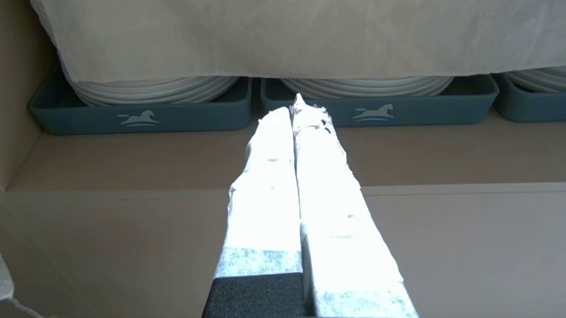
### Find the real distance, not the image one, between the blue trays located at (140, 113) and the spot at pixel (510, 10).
It comes to 37.7 cm.

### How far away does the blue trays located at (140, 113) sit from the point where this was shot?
I'd say 42.6 cm.

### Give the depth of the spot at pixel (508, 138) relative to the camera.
43.0 cm from the camera.

